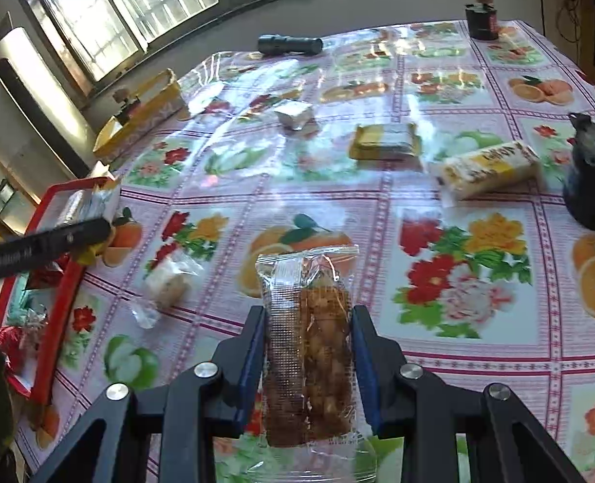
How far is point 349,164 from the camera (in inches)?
10.16

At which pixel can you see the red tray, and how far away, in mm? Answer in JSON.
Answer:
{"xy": [61, 307], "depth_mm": 247}

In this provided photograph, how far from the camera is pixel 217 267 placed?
242 mm

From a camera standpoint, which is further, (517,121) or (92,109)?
(92,109)

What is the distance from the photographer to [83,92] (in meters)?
1.52

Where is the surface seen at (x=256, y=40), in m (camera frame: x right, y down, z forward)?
(-0.192, -0.907, 1.124)

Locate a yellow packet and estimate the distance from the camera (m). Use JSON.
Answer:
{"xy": [385, 139], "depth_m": 0.239}

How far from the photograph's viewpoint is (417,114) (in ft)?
0.89

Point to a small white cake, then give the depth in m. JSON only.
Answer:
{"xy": [293, 114], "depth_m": 0.314}

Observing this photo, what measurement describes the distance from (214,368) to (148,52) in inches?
75.34

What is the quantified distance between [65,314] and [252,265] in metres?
0.23

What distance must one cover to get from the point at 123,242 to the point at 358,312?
301 mm

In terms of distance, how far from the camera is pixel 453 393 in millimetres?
70

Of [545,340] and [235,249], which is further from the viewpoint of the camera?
[235,249]

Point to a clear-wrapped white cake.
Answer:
[168, 283]

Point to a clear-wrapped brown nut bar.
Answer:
(310, 333)

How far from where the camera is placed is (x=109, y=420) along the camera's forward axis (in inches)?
2.12

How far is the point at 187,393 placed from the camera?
0.221 ft

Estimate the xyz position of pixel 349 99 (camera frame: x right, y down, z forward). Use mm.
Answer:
(62, -171, 330)

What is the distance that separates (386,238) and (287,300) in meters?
0.11

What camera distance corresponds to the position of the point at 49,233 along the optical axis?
0.12 metres

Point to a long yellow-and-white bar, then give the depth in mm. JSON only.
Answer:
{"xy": [487, 168], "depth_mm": 179}

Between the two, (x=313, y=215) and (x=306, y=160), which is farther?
(x=306, y=160)
